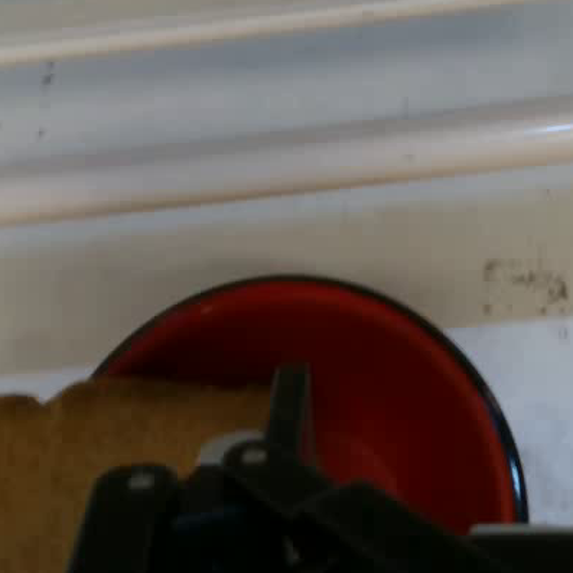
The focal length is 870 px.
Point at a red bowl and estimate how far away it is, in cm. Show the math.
Location: (407, 419)
Edge pixels: (173, 306), (518, 458)
Size in pixels = √((518 − 173)² + (458 − 306)²) = 377 px
True size ≈ 12.7 cm
Distance = focal length × true size / size in pixels = 870 × 12.7 / 377 = 29.3 cm
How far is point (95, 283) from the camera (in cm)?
37.7
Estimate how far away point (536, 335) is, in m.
0.35
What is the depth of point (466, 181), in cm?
37.8
